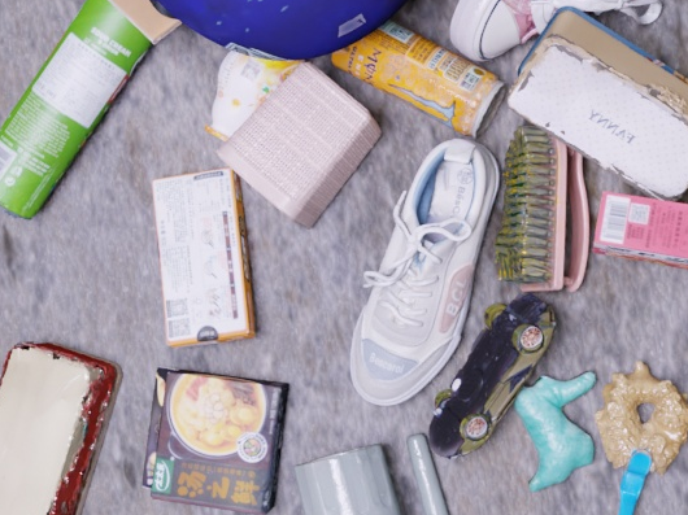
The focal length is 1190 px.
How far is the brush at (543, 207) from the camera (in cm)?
100.7
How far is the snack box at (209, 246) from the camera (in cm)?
105.1
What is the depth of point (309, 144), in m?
0.978
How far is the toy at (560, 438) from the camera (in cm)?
101.1
